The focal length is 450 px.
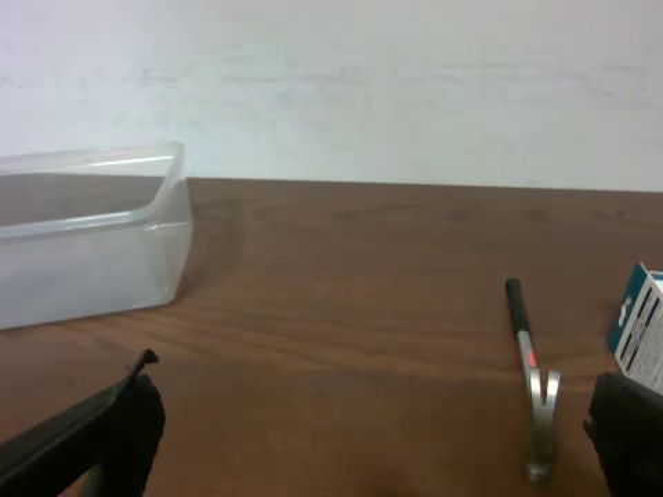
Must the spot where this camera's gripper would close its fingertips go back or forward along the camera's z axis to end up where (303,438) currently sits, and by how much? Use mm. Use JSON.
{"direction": "forward", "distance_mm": 189}

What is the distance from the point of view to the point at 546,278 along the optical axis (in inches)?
15.97

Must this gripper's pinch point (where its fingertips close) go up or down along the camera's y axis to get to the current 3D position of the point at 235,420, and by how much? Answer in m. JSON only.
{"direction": "down", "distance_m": 0.079}

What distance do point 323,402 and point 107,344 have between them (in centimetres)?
19.2

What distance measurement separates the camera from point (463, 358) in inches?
12.97

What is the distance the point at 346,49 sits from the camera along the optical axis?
54.4 cm

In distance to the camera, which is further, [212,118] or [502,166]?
[212,118]

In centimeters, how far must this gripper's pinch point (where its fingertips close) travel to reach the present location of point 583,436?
23.9

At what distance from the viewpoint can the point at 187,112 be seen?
0.638 metres

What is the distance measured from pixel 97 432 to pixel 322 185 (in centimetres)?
56.6

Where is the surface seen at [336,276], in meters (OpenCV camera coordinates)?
(0.006, 0.027, 0.436)

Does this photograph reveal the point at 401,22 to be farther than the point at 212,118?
No

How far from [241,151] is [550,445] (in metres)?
0.538

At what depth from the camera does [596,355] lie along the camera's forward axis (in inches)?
12.50

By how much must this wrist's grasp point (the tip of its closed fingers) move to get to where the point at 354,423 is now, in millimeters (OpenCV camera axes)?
(7, 79, 195)

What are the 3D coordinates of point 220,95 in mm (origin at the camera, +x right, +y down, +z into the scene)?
(-147, -205, 614)

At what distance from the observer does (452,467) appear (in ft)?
0.841

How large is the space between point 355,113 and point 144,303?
347 mm

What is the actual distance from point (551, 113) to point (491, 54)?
105 mm

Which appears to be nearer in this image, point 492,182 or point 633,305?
point 633,305

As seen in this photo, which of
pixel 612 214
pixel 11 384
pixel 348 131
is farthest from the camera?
pixel 348 131

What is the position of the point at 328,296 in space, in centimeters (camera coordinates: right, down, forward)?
(-0.2, 4.3, 41.1)

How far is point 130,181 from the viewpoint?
20.41 inches

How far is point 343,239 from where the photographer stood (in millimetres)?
498

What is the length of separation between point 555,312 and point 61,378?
0.391 metres

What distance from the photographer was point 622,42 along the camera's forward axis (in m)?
0.467

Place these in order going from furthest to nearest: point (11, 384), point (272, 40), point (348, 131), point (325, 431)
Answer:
point (348, 131)
point (272, 40)
point (11, 384)
point (325, 431)
